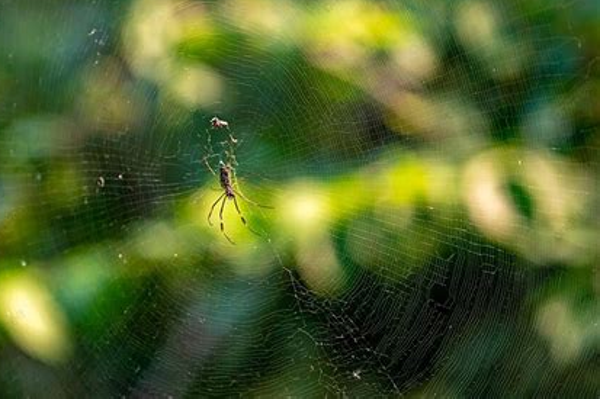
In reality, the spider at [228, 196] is four centimetres wide.
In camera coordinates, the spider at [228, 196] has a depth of one hundred nine centimetres.
